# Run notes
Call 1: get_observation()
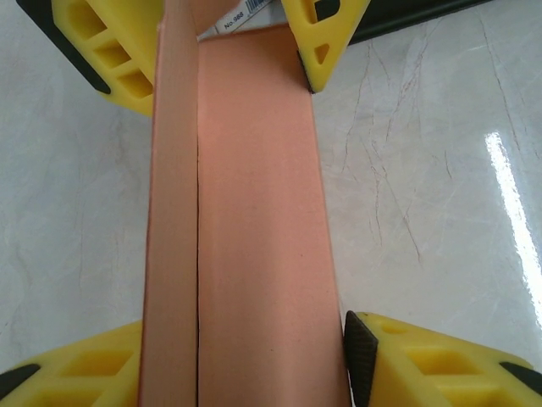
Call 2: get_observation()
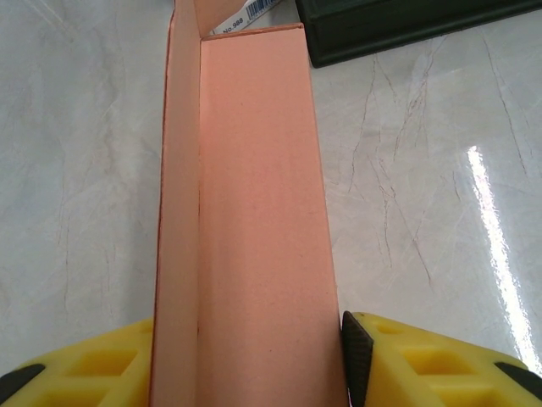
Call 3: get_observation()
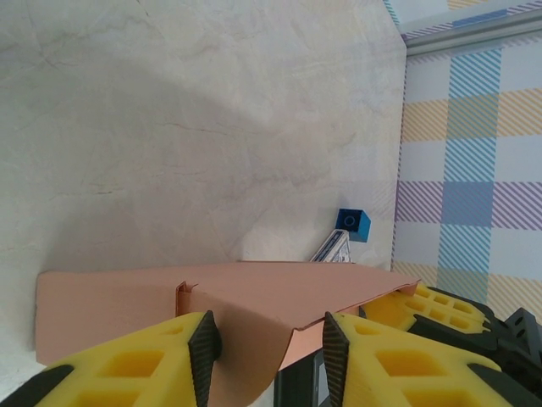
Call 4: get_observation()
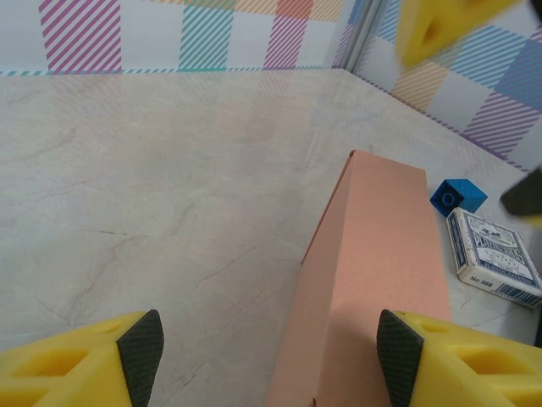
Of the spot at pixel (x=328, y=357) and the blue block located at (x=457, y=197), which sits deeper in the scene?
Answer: blue block located at (x=457, y=197)
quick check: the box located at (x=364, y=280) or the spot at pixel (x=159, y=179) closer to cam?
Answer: box located at (x=364, y=280)
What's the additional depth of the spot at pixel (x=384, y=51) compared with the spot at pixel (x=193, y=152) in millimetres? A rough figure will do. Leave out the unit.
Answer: 388
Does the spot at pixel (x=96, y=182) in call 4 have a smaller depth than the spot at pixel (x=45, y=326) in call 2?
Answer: no
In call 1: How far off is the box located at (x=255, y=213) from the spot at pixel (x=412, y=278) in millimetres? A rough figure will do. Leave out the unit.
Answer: 121
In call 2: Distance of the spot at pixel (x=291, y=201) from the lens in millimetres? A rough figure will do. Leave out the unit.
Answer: 100
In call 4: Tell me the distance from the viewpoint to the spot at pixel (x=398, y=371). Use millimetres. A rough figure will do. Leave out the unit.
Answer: 80
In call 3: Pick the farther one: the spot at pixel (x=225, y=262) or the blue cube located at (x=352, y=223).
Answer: blue cube located at (x=352, y=223)
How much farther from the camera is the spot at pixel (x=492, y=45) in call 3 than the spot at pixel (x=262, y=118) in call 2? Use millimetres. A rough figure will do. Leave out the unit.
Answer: 543
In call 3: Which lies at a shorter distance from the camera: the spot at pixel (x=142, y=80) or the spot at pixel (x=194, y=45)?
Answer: spot at pixel (x=142, y=80)
